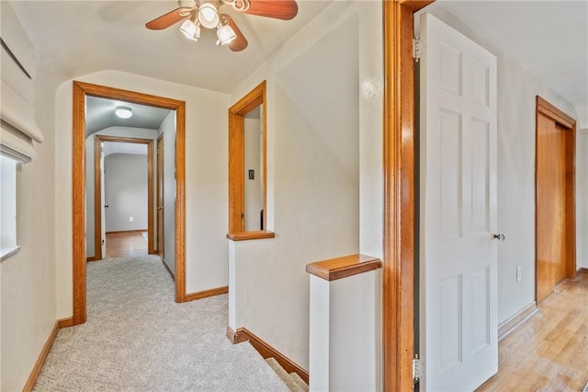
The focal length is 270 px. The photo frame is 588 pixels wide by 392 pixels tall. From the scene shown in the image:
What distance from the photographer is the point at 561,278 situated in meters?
3.52

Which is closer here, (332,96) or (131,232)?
(332,96)

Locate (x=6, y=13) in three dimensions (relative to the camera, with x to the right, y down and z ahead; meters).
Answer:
(-1.40, -0.89, 1.31)

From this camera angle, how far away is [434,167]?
135 cm

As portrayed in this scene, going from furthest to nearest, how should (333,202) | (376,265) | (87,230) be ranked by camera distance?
1. (87,230)
2. (333,202)
3. (376,265)

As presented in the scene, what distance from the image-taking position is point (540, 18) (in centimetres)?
181

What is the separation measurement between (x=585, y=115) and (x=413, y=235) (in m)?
4.28

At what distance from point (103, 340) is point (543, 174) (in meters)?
4.45

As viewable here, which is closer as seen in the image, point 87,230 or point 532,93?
point 532,93

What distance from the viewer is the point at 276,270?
7.45 ft

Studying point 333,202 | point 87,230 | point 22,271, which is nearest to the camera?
point 22,271

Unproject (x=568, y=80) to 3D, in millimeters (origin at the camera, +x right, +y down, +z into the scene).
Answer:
(2873, -1208, 2816)

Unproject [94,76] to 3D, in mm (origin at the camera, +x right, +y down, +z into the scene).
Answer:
(-1751, -1043, 2355)

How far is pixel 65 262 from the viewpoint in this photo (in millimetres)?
2266

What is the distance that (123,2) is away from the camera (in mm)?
1461

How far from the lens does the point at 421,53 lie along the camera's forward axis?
133cm

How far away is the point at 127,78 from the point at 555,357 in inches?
162

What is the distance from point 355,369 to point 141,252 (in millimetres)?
4988

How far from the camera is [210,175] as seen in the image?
2.98 meters

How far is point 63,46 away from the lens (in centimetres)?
179

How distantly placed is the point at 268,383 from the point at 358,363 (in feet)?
2.36

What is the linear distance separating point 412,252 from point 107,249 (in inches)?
232

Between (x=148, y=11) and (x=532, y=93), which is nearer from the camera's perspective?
(x=148, y=11)
